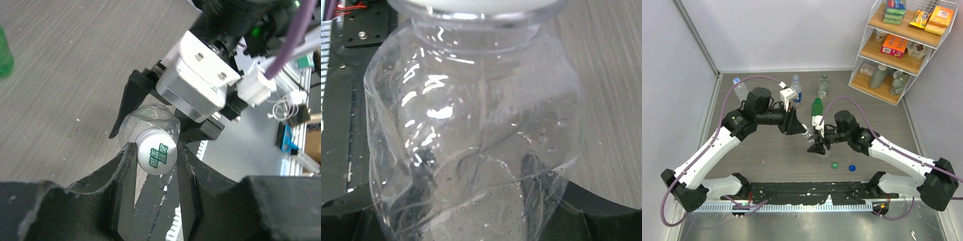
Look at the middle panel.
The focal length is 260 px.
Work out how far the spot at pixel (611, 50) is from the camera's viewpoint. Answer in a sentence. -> The estimated depth of the spot at pixel (611, 50) from the camera is 34.5 cm.
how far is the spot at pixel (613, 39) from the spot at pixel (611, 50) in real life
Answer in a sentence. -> As the crow flies, the spot at pixel (611, 50) to the spot at pixel (613, 39) is 1.8 cm.
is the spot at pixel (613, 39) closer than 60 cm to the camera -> yes
